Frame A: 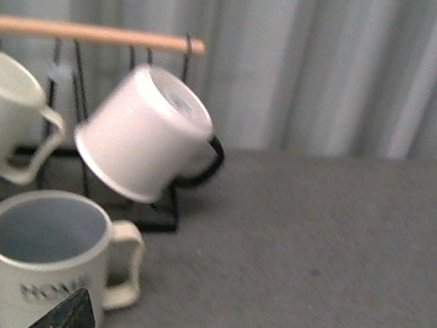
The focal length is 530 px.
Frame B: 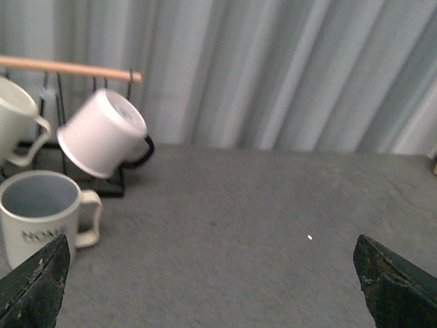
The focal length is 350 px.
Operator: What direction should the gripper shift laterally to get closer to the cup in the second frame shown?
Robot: Left.
